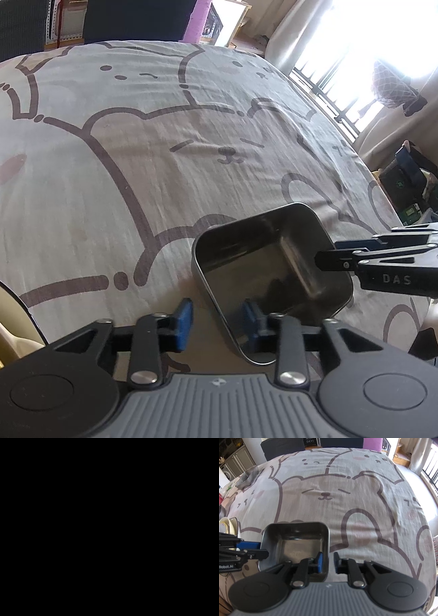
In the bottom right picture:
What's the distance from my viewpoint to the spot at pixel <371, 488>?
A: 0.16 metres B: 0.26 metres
B: 0.26 metres
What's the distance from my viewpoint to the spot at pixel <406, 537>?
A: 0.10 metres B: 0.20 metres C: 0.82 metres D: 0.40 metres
B: 0.20 metres
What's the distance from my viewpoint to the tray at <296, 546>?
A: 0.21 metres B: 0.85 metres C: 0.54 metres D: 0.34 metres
A: 0.21 metres
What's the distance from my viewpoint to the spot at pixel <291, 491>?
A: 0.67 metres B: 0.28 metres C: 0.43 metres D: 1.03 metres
B: 0.28 metres
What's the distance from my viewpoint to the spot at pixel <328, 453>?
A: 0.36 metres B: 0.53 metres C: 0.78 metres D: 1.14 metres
A: 0.36 metres
